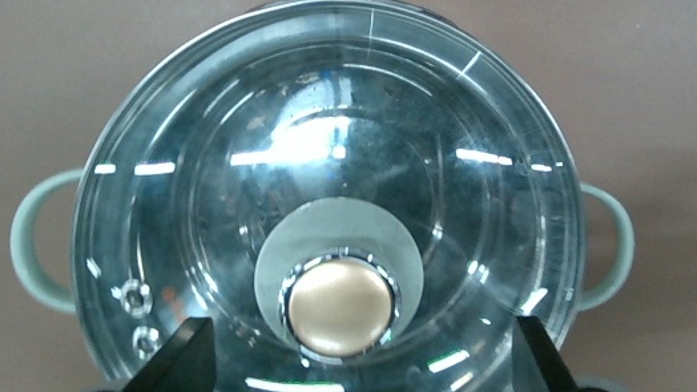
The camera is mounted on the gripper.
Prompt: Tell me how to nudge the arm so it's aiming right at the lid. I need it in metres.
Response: 0.022m to the left; 0.031m up

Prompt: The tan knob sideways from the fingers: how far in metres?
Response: 0.011m to the left

